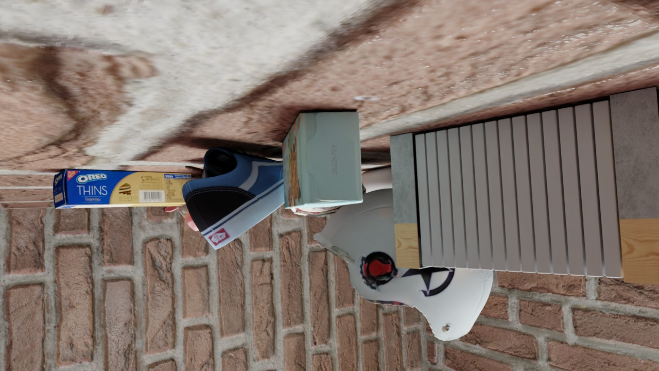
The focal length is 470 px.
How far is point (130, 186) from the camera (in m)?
0.740
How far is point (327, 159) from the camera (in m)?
0.425
